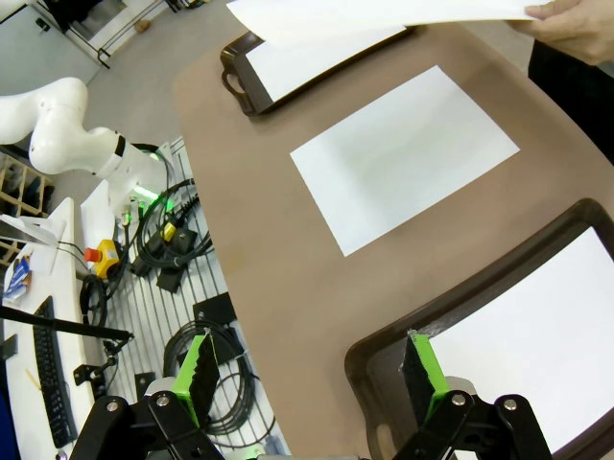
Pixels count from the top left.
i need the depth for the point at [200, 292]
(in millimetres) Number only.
716

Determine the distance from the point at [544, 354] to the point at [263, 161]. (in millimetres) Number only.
512

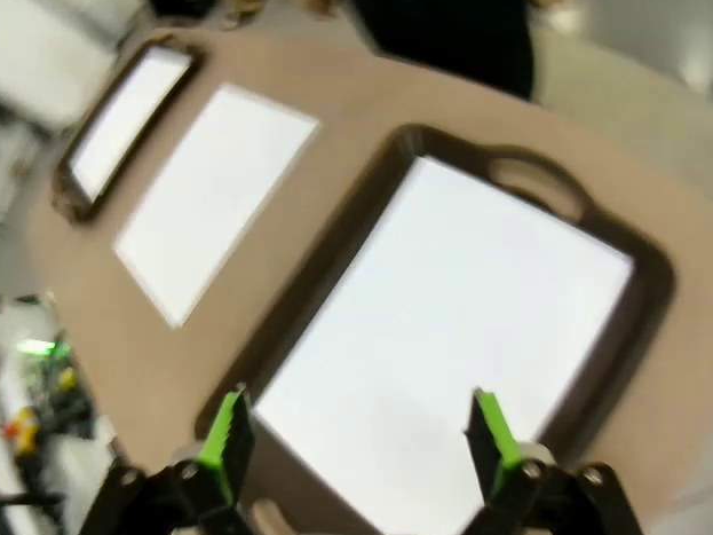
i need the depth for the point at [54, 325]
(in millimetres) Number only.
790

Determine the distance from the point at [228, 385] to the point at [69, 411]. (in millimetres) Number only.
551

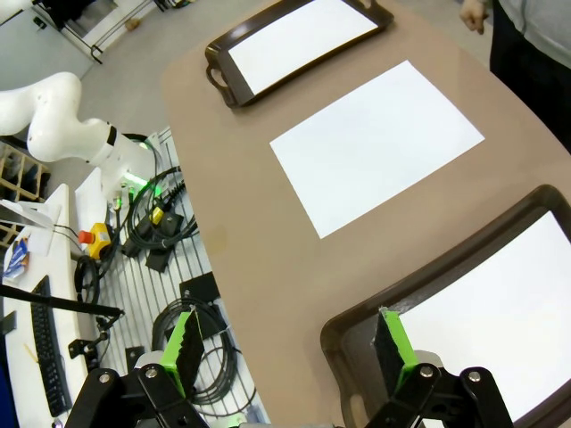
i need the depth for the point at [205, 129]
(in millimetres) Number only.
641

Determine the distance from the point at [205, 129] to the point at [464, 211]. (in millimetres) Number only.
513

